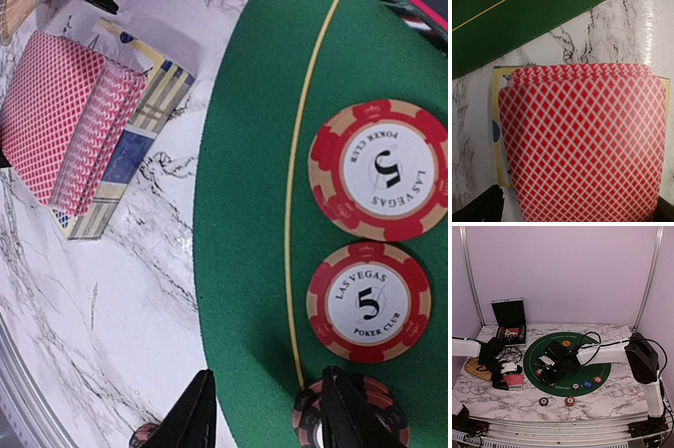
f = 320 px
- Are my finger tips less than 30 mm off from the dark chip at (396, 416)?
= no
